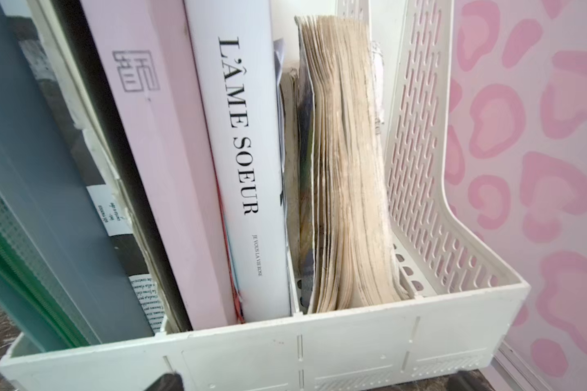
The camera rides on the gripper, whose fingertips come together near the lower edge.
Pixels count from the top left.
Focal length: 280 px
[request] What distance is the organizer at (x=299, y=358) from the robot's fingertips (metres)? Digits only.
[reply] 0.095
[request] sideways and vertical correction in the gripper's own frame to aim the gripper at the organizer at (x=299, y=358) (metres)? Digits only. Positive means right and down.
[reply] -0.009, 0.065
